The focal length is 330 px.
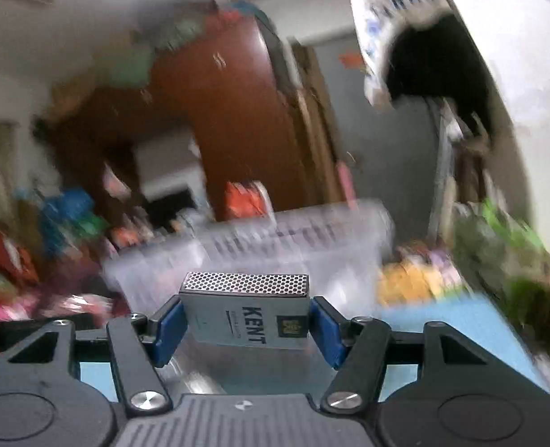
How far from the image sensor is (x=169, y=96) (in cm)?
268.1

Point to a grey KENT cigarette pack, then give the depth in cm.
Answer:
[246,314], 12.2 cm

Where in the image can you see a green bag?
(499, 247)

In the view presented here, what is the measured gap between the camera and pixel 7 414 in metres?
0.038

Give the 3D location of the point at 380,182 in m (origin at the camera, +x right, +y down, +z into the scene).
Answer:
(0.845, -0.330, 2.583)

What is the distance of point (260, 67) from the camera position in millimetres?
2401

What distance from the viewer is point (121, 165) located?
326.2cm

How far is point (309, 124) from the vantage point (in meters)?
2.710

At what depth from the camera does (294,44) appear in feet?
9.184

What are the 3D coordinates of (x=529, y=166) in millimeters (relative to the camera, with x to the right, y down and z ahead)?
(819, -178, 829)

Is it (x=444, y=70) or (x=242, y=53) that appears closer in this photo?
(x=444, y=70)

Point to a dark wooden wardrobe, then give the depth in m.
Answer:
(235, 121), 2.533 m

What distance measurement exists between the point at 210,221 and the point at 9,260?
2.146 meters

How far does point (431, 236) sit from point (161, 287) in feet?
5.838

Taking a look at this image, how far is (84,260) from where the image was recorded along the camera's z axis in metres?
2.805

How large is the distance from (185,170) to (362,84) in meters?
1.876

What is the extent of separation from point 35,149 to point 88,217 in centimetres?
140.5

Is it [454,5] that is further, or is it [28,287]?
[28,287]

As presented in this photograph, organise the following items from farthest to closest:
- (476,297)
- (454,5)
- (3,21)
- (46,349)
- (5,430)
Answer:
(3,21) > (454,5) > (476,297) > (46,349) > (5,430)

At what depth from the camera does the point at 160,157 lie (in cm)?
332.6
